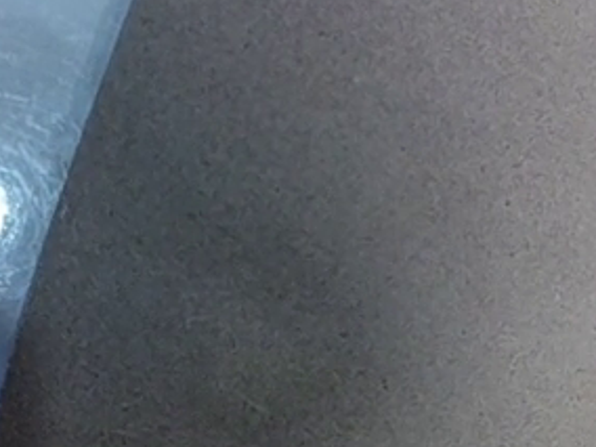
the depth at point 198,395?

112 millimeters

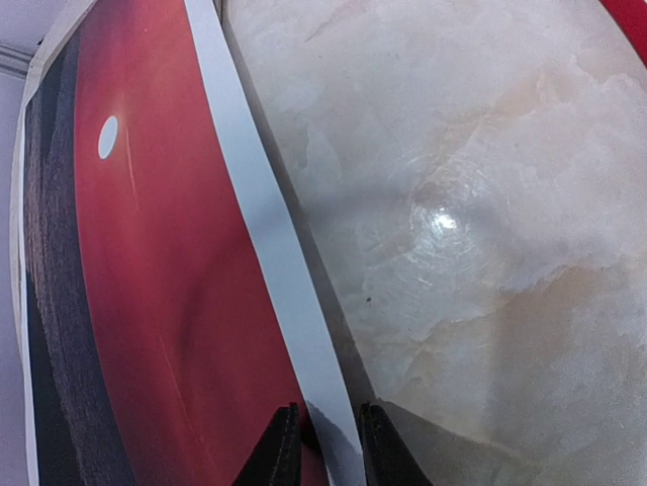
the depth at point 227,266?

119 millimeters

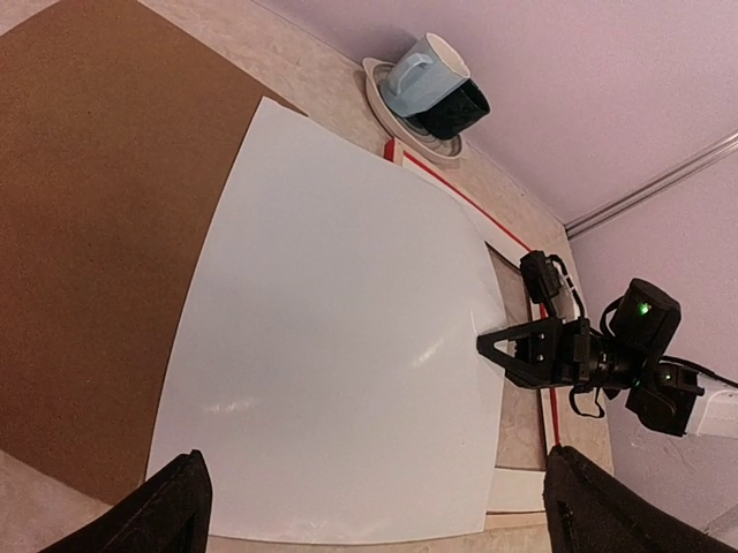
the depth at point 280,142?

382 millimeters

